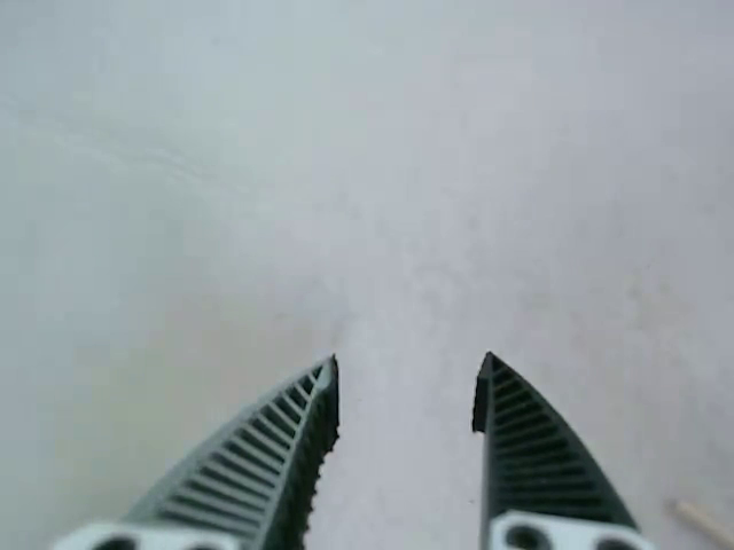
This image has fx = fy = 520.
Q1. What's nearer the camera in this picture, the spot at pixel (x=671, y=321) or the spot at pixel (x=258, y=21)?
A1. the spot at pixel (x=671, y=321)

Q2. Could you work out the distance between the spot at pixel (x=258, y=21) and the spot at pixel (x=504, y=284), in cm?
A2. 17.0 cm

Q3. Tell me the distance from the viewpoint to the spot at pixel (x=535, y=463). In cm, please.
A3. 9.9 cm

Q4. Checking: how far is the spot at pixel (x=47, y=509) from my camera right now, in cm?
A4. 19.3 cm

